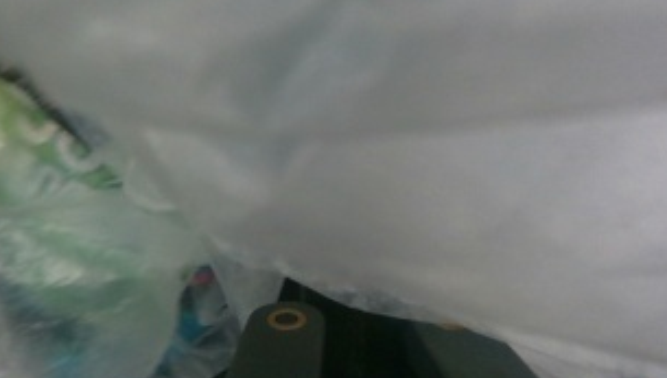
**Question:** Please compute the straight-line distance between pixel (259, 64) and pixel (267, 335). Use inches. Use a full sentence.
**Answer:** Pixel (259, 64) and pixel (267, 335) sit about 4.6 inches from each other.

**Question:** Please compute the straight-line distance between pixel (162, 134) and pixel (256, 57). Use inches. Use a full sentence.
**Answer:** Pixel (162, 134) and pixel (256, 57) sit about 1.6 inches from each other.

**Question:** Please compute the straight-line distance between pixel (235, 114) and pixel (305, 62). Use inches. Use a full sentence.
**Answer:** Pixel (235, 114) and pixel (305, 62) sit about 1.2 inches from each other.

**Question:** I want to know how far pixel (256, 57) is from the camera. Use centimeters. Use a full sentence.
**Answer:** Pixel (256, 57) appears at a camera distance of 16.2 centimeters.

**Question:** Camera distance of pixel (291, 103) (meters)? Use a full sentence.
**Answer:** Looking through the camera, pixel (291, 103) is about 0.163 meters away.

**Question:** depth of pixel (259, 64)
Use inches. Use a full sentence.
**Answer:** From the lens, pixel (259, 64) is about 6.4 inches away.

